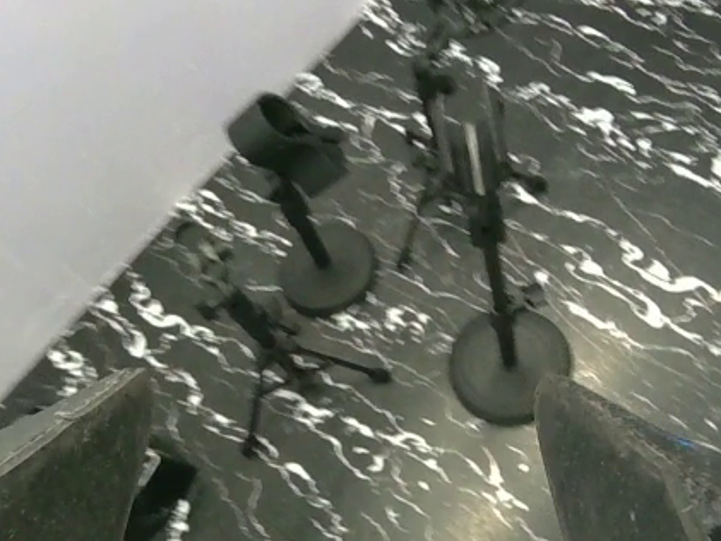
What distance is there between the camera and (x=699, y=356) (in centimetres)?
60.4

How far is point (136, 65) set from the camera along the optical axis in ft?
2.304

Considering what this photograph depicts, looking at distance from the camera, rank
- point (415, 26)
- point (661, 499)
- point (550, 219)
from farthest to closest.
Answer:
point (415, 26) > point (550, 219) > point (661, 499)

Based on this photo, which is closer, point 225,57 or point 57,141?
point 57,141

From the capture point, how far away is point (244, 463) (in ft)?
2.134

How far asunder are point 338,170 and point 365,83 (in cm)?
34.2

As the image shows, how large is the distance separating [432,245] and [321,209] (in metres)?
0.141

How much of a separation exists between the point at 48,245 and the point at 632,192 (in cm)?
62.0

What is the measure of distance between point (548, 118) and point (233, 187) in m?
0.378

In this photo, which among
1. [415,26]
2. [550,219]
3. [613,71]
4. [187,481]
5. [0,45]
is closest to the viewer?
[0,45]

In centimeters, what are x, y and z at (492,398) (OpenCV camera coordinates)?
(12.1, 11.7, 61.4)

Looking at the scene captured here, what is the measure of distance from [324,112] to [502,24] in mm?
247

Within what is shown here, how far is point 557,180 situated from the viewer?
0.726m

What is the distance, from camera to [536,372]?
61.5 centimetres

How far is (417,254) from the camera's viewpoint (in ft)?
2.365

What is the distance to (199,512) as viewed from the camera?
636mm

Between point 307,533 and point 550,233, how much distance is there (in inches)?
15.08

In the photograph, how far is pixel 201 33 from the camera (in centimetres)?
74.8

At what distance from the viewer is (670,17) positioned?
0.798 metres

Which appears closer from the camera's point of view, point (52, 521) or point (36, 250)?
point (52, 521)

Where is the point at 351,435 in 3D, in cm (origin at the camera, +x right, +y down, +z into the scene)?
(-0.8, 15.9, 64.0)

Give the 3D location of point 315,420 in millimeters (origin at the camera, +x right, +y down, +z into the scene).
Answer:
(-44, 148, 656)

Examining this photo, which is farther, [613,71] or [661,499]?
[613,71]
